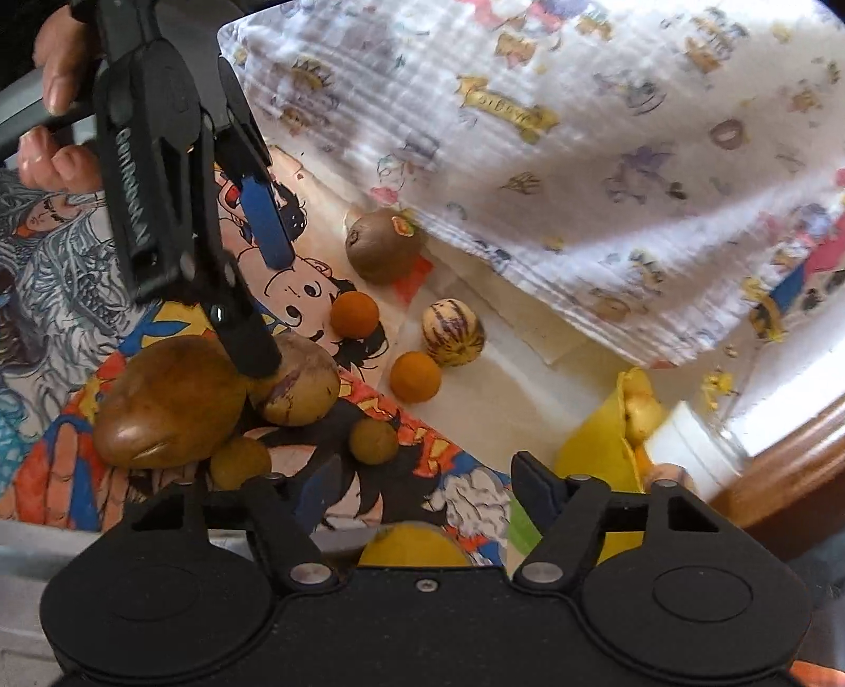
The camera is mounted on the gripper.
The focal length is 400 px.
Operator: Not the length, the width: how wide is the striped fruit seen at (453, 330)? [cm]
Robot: I'd put it at 4.4 cm.
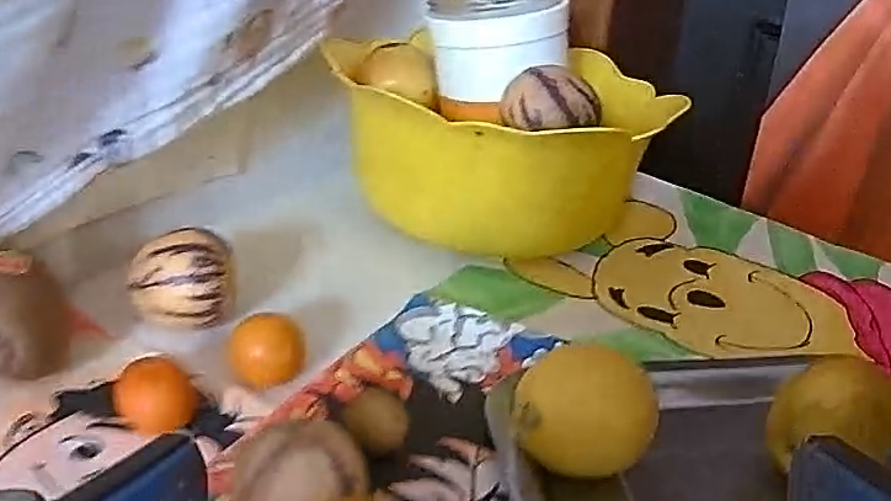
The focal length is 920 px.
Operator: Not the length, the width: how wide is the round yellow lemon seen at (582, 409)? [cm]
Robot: I'd put it at 5.7 cm.
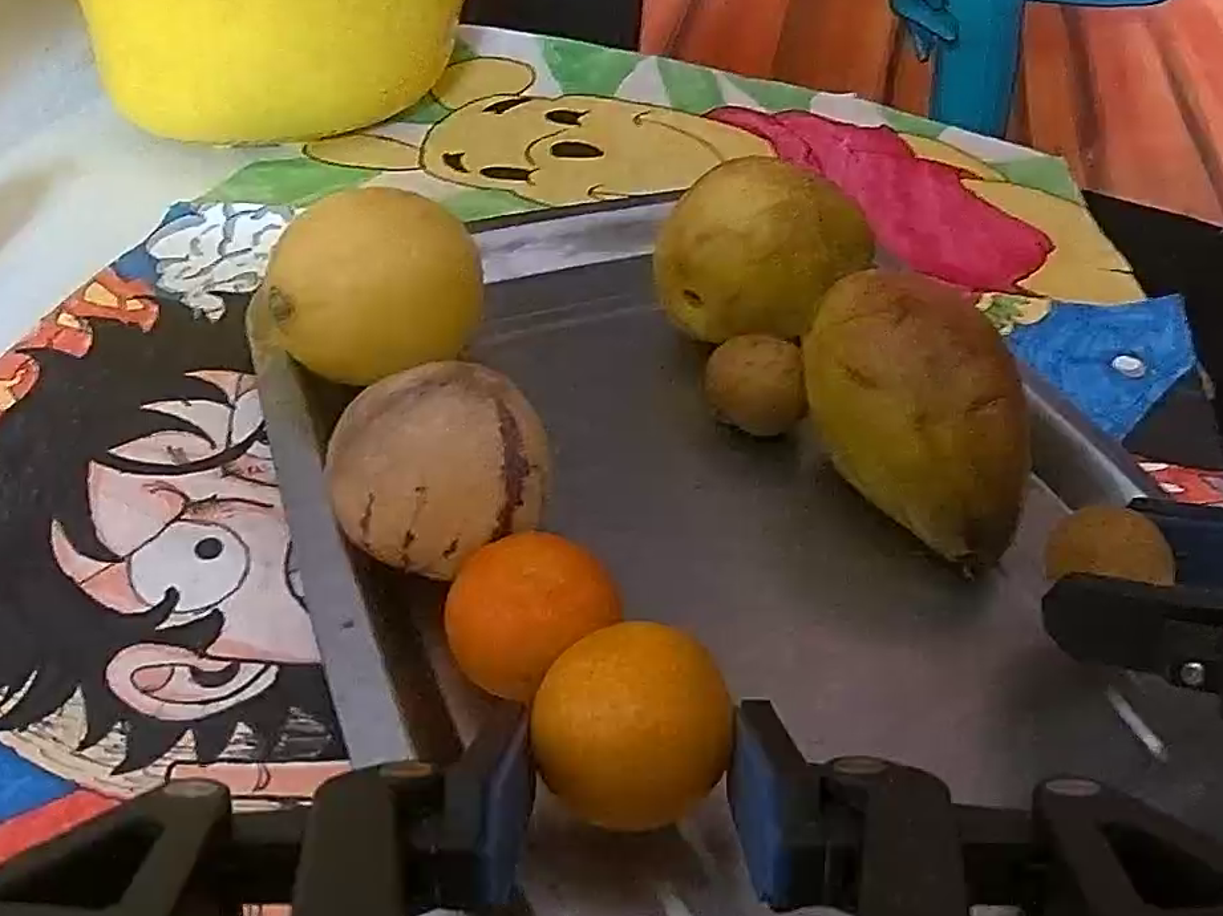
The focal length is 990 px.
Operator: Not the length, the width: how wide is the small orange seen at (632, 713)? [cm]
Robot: I'd put it at 3.1 cm.
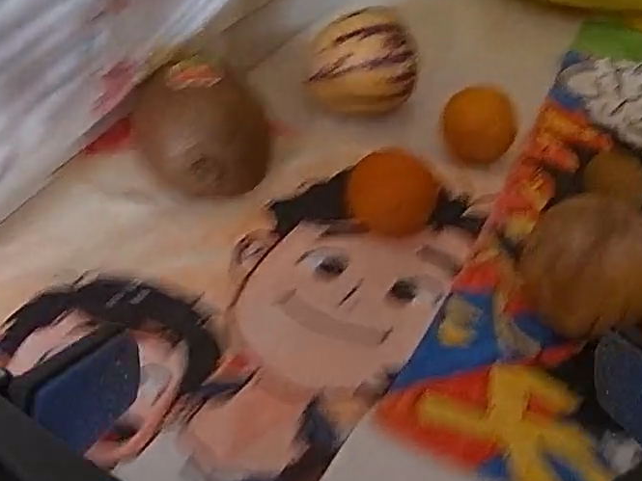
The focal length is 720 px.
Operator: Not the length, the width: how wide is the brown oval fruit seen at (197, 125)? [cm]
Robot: I'd put it at 5.8 cm.
